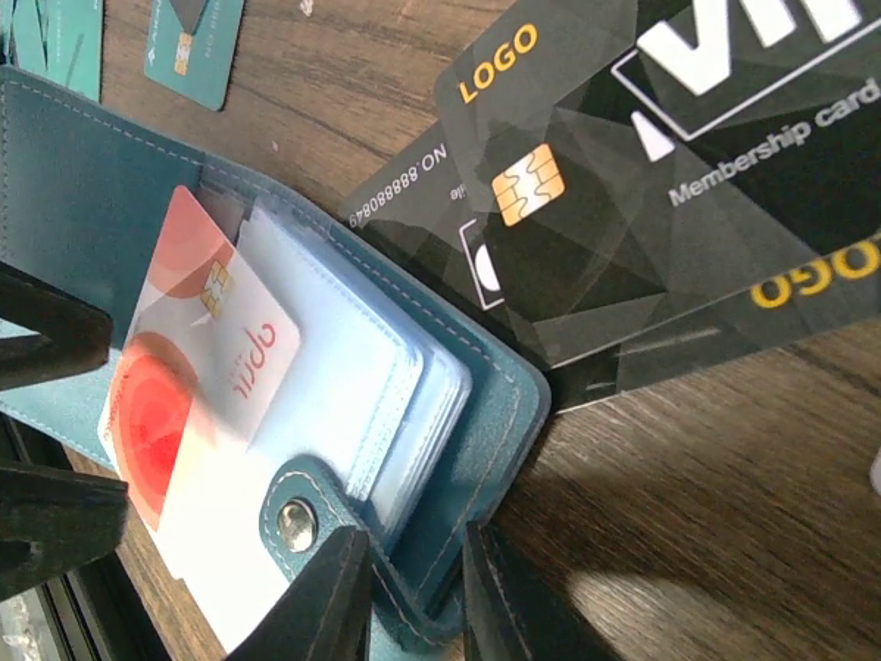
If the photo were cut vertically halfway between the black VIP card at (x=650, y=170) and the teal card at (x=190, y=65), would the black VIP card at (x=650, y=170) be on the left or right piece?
Right.
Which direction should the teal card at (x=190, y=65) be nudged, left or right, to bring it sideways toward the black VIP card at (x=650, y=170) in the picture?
Right.
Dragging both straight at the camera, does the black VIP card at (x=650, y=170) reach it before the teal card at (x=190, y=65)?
Yes.
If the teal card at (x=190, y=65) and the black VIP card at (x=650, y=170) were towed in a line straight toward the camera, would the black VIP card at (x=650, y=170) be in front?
Yes.
